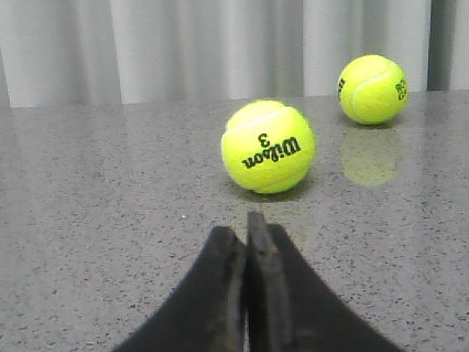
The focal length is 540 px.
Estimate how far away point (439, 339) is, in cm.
24.3
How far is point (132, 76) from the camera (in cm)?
67.1
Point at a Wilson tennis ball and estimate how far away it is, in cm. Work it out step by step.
Position in the image: (268, 147)
Edge pixels: (221, 147), (315, 147)
Apparent span = 315 - 221 = 94 px
True span ≈ 6.7 cm
Distance = focal length × true span / apparent span = 540 × 6.7 / 94 = 38.5 cm
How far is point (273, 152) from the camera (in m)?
0.36
